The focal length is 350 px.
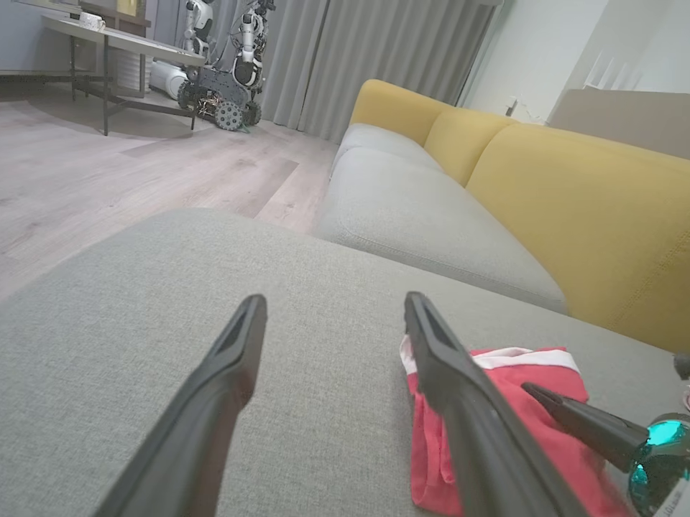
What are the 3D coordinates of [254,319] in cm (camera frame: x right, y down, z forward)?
(-2.4, 1.7, 9.3)

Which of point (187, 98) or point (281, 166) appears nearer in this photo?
point (281, 166)

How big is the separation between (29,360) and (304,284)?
0.791 feet

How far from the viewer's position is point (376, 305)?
1.295 feet

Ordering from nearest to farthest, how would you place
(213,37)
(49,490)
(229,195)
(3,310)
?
1. (49,490)
2. (3,310)
3. (229,195)
4. (213,37)

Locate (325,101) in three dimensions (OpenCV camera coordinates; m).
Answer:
(-0.192, -1.569, 3.572)

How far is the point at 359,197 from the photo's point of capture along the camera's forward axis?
87.2 cm

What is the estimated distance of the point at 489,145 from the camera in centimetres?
161.8

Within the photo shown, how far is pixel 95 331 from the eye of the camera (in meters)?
0.258

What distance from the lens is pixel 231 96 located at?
2.760m

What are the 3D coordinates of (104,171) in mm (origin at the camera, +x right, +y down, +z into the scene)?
(-959, -347, 1368)

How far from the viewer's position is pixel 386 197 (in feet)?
2.952

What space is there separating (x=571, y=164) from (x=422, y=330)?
44.76 inches

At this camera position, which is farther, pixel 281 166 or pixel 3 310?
pixel 281 166

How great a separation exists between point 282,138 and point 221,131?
1.943 ft

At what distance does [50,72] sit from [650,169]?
8.924 ft

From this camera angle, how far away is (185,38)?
3.064 m

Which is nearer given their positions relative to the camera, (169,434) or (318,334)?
(169,434)

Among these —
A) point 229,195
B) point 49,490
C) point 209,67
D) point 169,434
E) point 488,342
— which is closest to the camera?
point 169,434

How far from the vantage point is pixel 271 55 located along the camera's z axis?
134.36 inches

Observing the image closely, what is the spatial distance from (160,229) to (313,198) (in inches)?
58.97

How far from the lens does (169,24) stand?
3151 mm

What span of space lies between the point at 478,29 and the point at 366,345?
386.5 centimetres
